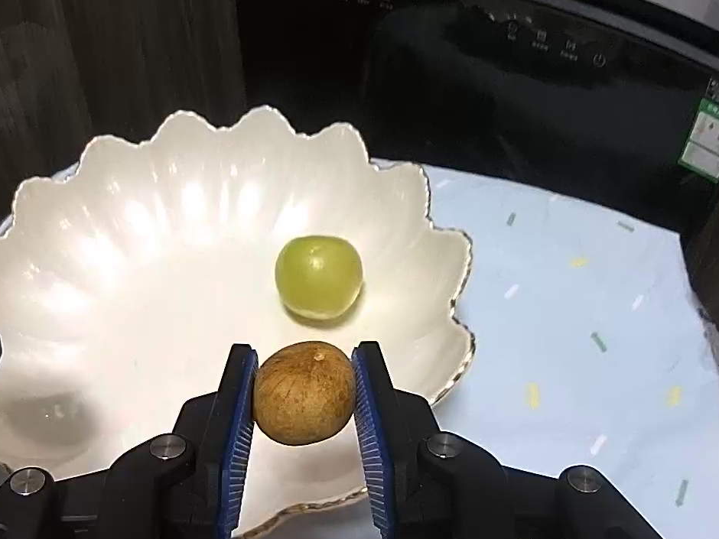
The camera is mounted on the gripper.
**Before I pick it up, is the green fruit @ (319, 271) wider than 10cm?
[1] No [2] Yes**
1

**The green fruit @ (319, 271) is how far from the camera?
[1] 16.2cm [2] 23.8cm**
2

